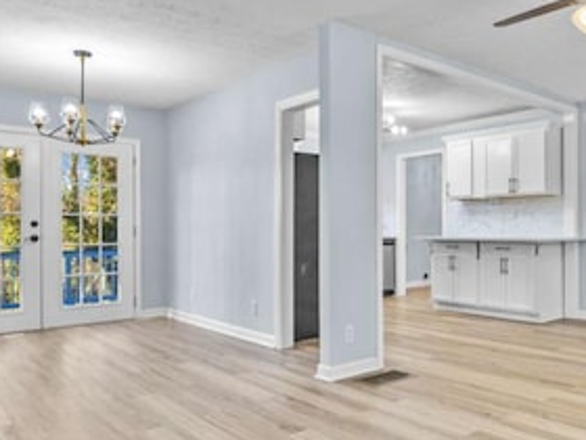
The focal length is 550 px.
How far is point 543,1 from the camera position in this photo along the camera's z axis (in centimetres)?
326

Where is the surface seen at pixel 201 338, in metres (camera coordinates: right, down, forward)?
(-0.80, 1.15, 5.66)

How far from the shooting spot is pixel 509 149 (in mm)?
6355

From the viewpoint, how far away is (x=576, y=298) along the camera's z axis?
5948mm

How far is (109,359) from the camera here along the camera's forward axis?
16.2ft

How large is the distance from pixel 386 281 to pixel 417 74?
13.9ft

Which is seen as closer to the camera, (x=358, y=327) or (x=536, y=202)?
(x=358, y=327)

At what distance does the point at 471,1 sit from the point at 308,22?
1178mm

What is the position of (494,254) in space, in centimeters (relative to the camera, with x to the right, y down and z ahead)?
(243, 42, 624)

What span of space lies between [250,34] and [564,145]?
13.0 feet

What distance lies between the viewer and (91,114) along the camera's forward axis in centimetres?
682

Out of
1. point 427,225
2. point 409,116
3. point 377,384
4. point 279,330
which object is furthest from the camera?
point 427,225

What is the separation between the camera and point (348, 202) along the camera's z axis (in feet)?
13.3

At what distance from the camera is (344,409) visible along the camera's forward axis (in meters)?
3.30

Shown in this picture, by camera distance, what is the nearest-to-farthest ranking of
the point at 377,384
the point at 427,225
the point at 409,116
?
1. the point at 377,384
2. the point at 409,116
3. the point at 427,225

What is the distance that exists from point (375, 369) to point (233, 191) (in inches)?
100

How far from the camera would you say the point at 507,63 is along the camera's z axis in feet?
15.2

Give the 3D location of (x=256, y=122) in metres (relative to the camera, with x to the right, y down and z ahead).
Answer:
(-0.28, -0.93, 5.49)

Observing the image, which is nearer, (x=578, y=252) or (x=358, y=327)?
(x=358, y=327)

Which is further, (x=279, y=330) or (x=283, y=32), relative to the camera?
(x=279, y=330)

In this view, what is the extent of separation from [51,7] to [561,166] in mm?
5201

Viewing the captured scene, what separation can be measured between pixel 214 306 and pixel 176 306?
992 millimetres

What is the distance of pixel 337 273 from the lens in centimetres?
395
